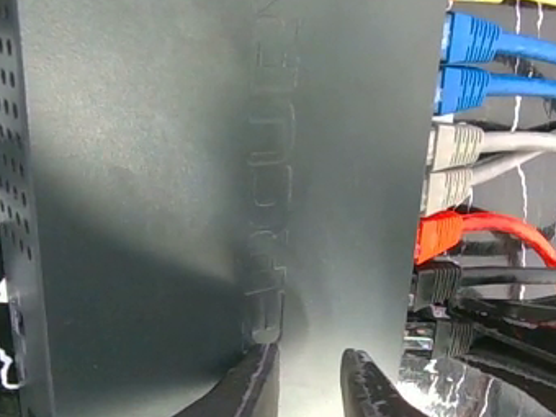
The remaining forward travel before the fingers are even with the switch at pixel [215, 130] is 1.9 centimeters.
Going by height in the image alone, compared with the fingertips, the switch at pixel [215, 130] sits higher.
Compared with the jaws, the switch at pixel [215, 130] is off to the left.
